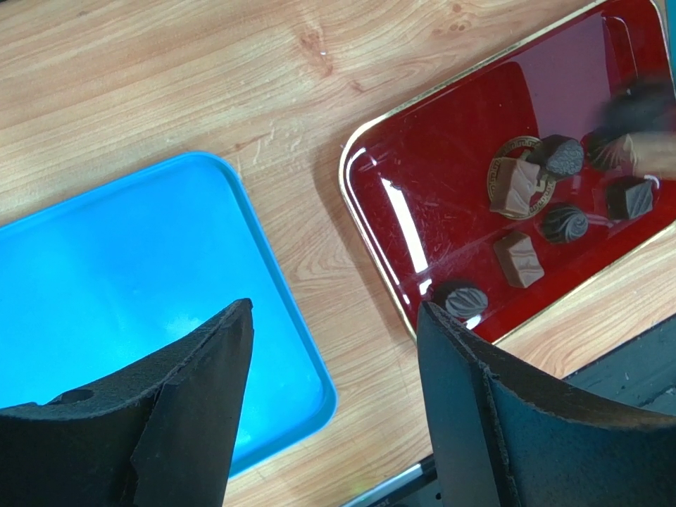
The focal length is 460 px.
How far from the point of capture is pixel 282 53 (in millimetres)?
248

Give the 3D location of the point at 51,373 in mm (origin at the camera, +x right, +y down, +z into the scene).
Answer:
(-154, 65, 243)

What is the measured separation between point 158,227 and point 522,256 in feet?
0.740

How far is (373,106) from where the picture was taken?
0.269 m

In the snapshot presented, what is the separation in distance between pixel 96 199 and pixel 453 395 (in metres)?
0.209

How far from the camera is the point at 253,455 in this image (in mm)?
285

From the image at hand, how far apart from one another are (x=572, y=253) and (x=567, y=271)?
0.044ft

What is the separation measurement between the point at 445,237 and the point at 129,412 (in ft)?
0.841

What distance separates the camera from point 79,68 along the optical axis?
22.2 centimetres

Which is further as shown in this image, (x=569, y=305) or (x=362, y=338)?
(x=569, y=305)

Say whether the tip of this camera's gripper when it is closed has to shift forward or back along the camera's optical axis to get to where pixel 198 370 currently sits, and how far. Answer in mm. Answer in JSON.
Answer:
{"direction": "back", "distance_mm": 59}

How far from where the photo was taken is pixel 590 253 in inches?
13.00

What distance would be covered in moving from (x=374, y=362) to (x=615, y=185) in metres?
0.210

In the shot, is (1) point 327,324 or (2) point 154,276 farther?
(1) point 327,324

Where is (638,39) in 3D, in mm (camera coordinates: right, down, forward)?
(200, -143, 304)

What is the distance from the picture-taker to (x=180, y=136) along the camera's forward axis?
0.241 meters

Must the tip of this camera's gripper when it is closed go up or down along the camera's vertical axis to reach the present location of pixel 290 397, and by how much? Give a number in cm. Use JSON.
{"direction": "down", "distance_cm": 7.0}

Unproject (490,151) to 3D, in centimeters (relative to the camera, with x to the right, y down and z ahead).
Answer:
(9.8, -6.6, 29.4)

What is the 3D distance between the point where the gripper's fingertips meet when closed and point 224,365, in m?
0.047

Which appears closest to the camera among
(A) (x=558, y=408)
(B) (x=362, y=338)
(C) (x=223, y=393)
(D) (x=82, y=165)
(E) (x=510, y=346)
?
(A) (x=558, y=408)

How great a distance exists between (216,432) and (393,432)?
0.242m

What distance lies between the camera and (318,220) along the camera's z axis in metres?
0.273

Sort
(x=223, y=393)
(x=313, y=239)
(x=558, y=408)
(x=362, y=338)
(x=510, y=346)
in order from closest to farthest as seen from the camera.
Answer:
(x=558, y=408) → (x=223, y=393) → (x=313, y=239) → (x=362, y=338) → (x=510, y=346)

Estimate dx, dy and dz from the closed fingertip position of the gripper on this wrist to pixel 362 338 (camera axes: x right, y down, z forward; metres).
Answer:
(0.017, 0.035, 0.148)

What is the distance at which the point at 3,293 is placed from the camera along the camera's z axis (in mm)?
229

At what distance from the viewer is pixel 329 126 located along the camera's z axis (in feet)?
0.865
